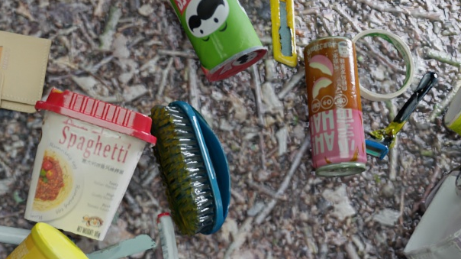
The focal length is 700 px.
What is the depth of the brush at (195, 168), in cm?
72.5
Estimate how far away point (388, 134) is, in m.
0.791
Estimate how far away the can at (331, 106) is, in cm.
76.7
